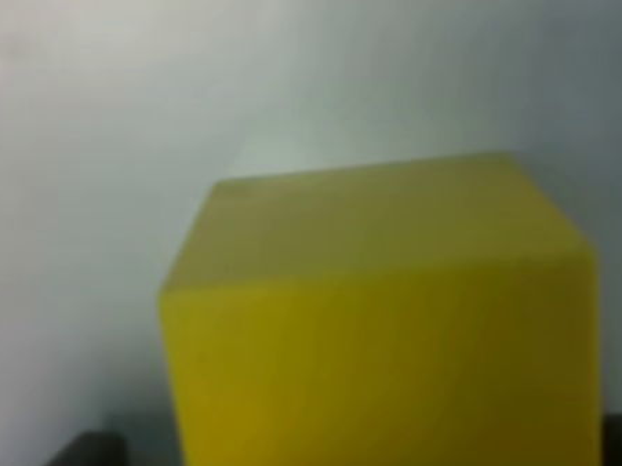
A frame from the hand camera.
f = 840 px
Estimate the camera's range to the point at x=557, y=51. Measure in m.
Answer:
I'd estimate 0.11 m.
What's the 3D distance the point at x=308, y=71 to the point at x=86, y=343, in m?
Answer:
0.05 m or so.
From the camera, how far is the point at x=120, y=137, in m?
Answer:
Maybe 0.11 m.
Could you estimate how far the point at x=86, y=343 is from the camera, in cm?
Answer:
Looks like 12 cm.
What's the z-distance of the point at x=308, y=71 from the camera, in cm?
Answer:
About 11 cm.
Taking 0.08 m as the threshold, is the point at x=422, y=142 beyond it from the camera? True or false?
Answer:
True.
